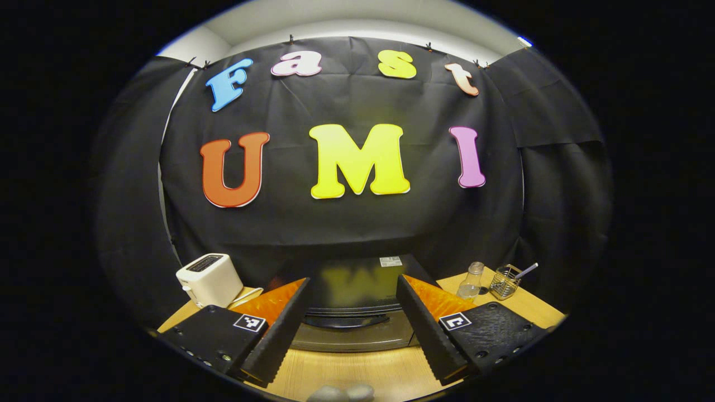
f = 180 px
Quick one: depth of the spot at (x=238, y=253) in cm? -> about 50.9 cm
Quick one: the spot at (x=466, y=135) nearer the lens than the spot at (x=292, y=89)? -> nope
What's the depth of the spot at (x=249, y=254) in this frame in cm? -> about 51.9 cm
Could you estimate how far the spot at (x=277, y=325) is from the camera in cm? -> about 6.6 cm
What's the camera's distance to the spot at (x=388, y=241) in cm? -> about 59.9 cm
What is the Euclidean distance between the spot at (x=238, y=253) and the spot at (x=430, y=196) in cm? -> about 72.5 cm
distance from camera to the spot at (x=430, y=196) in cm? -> about 60.4 cm
